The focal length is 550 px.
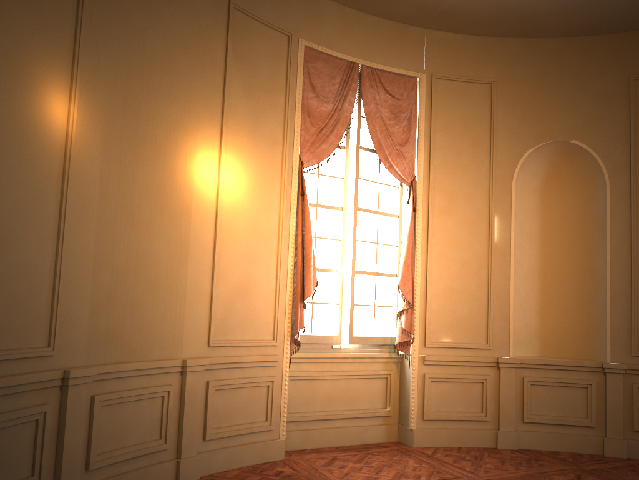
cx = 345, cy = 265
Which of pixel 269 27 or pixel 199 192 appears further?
pixel 269 27

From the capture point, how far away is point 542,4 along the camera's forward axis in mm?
5258

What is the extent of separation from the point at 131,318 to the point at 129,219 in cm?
66

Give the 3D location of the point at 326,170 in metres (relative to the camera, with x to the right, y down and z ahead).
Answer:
(-0.18, -0.93, 5.45)

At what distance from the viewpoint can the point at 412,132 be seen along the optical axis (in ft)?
18.4

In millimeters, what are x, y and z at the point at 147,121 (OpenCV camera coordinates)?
(-1362, -992, 3817)

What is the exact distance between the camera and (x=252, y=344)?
4.59 meters

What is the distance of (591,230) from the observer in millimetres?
5862

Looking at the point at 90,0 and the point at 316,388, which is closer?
the point at 90,0

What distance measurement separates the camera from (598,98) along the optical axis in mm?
5715

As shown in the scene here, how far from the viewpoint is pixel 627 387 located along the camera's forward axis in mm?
5377

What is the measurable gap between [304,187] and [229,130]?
853 mm

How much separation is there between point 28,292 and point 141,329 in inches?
37.4

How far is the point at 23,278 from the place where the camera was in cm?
287

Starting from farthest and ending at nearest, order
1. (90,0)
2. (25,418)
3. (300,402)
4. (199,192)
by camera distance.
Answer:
(300,402) → (199,192) → (90,0) → (25,418)

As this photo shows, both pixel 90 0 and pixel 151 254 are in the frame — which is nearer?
pixel 90 0

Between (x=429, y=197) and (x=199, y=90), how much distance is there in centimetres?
249

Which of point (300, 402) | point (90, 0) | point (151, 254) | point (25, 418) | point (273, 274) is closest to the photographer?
point (25, 418)

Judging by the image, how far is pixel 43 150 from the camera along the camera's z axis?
2.99 metres

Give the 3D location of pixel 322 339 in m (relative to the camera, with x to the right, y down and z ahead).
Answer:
(-0.22, 0.70, 5.30)

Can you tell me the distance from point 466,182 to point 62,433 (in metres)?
4.27

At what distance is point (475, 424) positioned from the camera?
5.53 meters

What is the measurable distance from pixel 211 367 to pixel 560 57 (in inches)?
185
